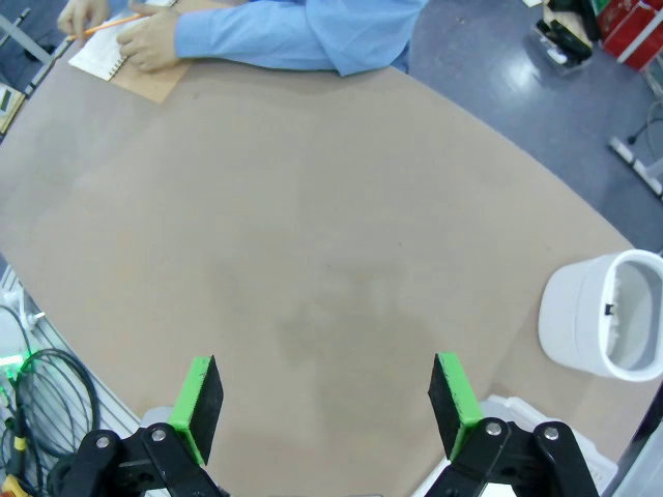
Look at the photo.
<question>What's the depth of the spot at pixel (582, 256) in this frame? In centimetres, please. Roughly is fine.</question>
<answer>43</answer>
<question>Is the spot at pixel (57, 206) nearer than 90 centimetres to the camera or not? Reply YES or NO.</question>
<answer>YES</answer>
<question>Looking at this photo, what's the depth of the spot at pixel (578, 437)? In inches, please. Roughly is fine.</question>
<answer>13</answer>
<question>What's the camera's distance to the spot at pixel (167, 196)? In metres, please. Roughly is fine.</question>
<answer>0.47</answer>
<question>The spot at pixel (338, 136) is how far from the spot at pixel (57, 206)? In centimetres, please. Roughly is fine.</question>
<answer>45</answer>
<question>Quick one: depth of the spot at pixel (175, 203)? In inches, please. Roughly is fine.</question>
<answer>18</answer>
